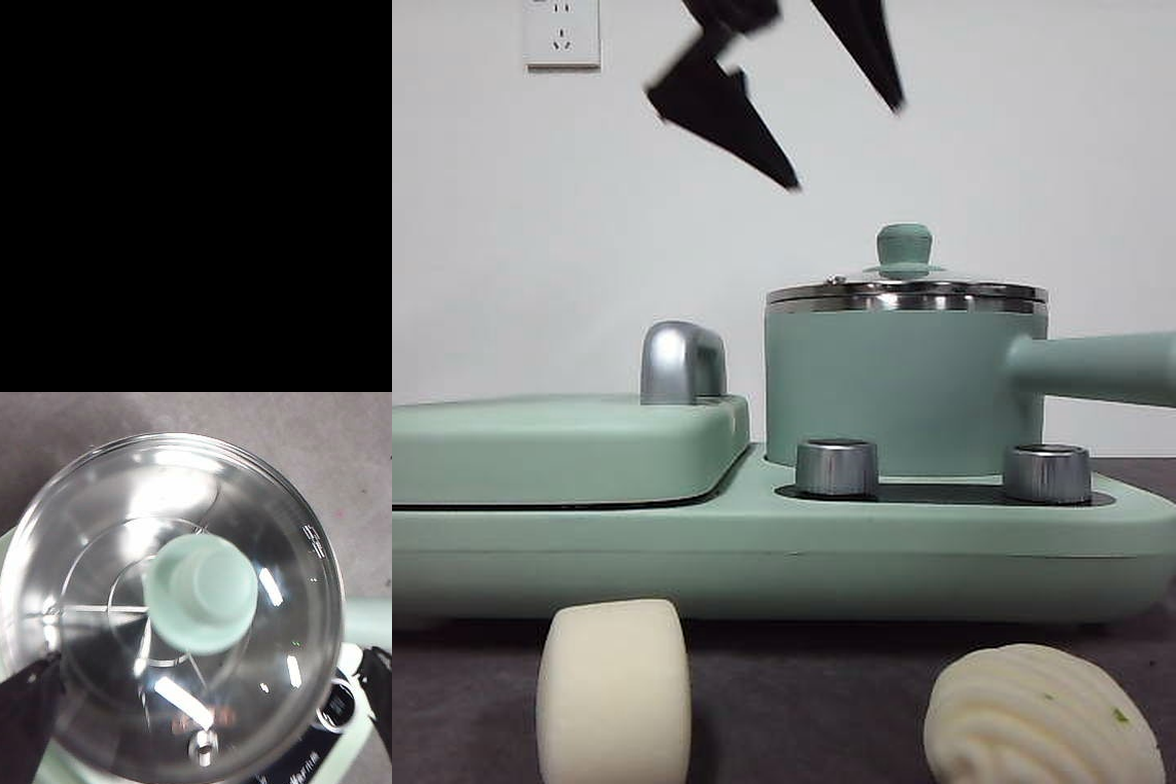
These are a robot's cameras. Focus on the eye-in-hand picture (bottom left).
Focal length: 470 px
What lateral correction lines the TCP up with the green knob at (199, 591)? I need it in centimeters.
0.7 cm left
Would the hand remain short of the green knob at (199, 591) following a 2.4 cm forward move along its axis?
yes
